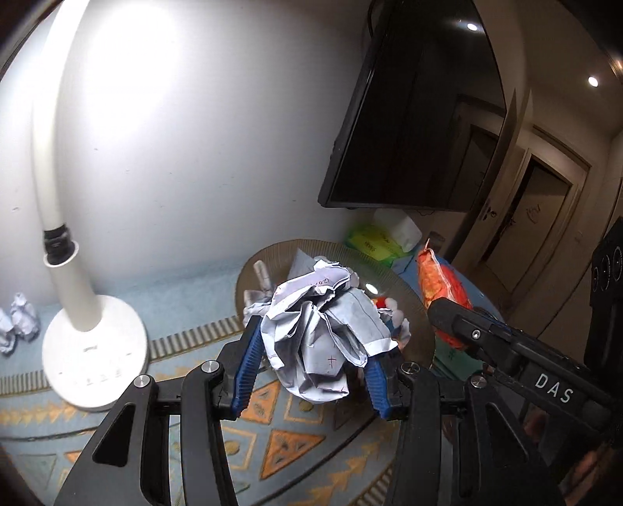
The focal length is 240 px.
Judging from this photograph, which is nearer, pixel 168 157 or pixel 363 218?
pixel 168 157

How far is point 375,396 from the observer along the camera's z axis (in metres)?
0.072

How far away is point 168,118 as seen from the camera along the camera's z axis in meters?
0.202

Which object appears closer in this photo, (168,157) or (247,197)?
(168,157)

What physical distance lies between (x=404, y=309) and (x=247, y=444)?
11.08 inches

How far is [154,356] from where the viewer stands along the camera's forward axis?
0.221 metres

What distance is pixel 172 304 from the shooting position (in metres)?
0.290

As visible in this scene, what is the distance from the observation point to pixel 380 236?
537 mm

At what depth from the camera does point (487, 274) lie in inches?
98.84

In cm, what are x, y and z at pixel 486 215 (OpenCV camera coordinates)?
(136.2, -33.9, 143.4)

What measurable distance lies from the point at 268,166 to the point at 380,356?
32.1 centimetres

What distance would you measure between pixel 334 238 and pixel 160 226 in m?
0.380

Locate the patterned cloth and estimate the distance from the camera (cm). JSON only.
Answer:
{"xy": [272, 440], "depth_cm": 19.1}

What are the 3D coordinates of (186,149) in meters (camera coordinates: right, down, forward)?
(-0.149, -0.134, 0.242)

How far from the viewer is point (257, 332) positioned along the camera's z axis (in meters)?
0.096

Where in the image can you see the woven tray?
(423,311)

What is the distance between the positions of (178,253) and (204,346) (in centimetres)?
14.3

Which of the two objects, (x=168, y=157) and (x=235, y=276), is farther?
(x=235, y=276)

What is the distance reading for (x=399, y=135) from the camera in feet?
1.008
